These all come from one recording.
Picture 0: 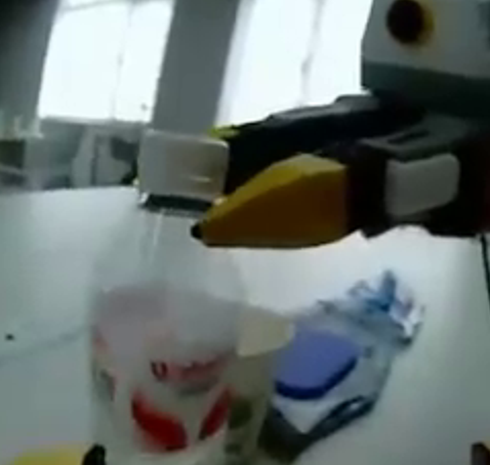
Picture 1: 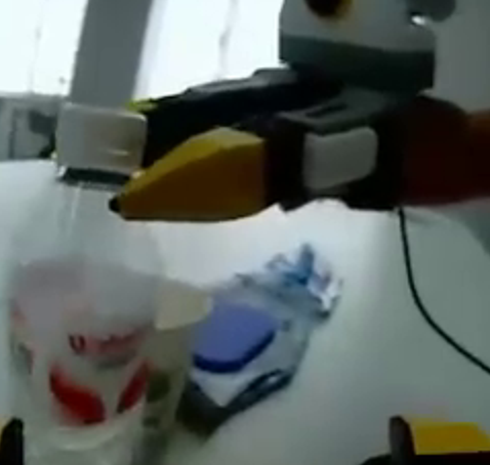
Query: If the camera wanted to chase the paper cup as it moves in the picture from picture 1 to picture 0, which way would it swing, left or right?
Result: Right
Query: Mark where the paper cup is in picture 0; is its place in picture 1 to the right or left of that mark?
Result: Left
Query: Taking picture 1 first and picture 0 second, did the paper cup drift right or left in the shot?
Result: Right
